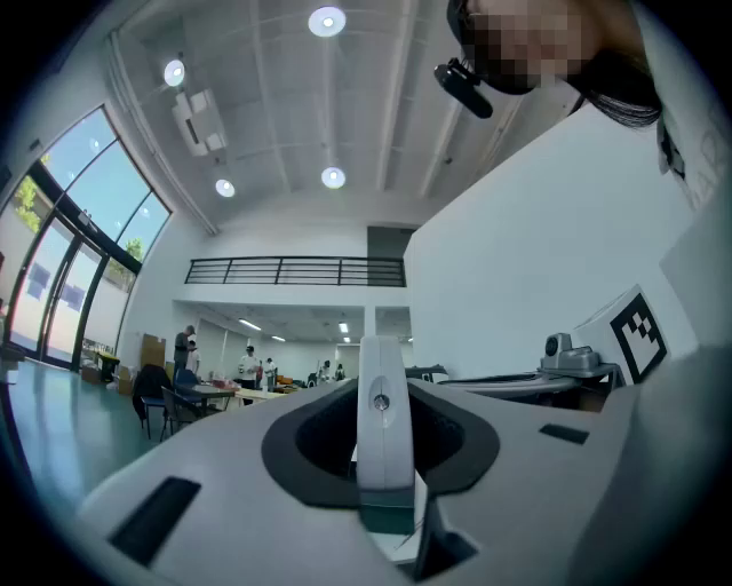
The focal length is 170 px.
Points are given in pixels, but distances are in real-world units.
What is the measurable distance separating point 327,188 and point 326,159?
957mm

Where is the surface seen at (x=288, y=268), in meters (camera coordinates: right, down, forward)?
(-2.051, -0.607, 4.024)

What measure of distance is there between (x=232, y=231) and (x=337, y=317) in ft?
13.914

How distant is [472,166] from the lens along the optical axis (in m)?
4.190

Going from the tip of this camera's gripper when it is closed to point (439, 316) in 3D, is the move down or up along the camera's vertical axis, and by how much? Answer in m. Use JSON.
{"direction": "down", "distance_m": 0.283}

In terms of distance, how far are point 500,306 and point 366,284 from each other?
3083 mm

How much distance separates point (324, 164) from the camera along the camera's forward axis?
409.1cm

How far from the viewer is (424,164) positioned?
4.328 meters

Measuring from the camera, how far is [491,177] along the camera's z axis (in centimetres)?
128.1

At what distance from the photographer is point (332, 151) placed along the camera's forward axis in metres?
3.757

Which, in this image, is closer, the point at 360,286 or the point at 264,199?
the point at 360,286

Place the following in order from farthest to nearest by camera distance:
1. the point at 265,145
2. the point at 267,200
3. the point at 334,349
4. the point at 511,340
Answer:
the point at 334,349 → the point at 267,200 → the point at 265,145 → the point at 511,340

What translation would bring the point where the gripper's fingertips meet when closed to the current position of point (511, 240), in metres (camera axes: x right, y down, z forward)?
(1.137, -0.478, 1.042)

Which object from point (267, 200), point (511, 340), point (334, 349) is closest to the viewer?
point (511, 340)

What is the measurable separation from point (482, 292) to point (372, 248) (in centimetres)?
353.5

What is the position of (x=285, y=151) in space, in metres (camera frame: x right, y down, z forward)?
(-2.290, -3.764, 3.556)

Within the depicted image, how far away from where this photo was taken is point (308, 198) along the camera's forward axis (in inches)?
191.89

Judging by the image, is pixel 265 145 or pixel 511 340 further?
pixel 265 145

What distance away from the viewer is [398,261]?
4.377m

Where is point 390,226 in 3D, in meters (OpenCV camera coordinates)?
(0.574, -2.005, 4.962)

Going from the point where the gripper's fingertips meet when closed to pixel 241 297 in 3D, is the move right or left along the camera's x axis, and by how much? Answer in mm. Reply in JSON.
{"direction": "left", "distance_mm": 3044}

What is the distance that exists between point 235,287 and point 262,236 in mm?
1710

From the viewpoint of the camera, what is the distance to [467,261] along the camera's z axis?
5.835 feet

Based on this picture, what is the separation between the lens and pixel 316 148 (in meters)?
3.633

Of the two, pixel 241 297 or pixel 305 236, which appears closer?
pixel 241 297

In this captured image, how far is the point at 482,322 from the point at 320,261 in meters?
3.721

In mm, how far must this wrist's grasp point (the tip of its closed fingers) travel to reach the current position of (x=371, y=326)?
3481
